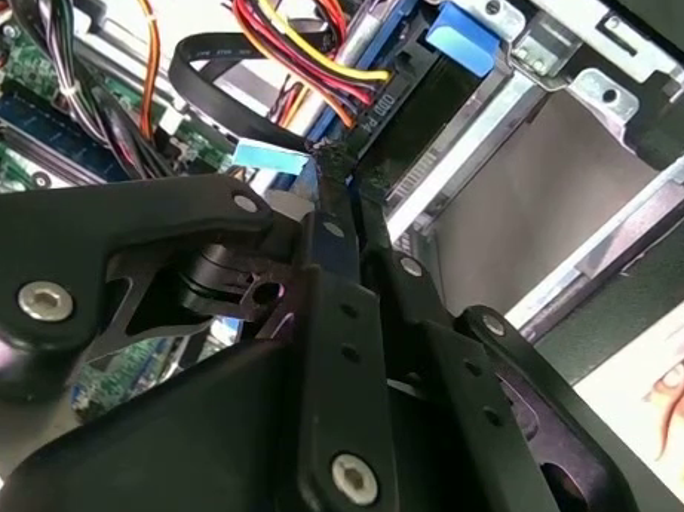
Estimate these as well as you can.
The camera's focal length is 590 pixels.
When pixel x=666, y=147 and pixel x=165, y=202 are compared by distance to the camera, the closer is pixel x=165, y=202.
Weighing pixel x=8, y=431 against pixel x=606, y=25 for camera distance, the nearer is pixel x=8, y=431.
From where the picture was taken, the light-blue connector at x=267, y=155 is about 14.6 cm away.
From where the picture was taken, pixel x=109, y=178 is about 29.2 cm away.
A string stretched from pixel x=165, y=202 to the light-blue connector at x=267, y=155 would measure 5.4 cm.
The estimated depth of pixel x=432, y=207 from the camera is 33.0 cm.
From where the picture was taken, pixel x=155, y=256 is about 9.3 cm away.
